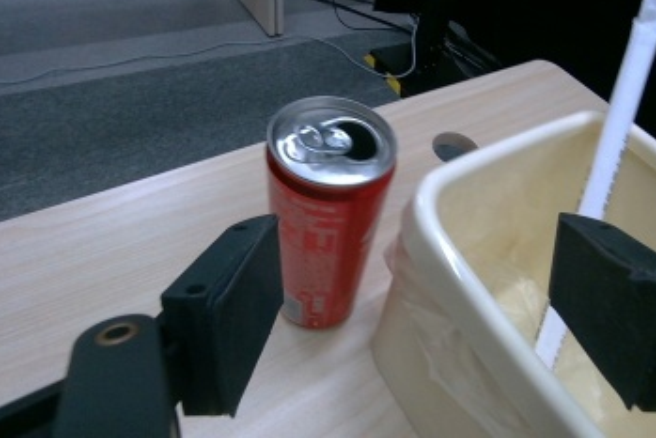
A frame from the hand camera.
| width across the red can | 48 mm |
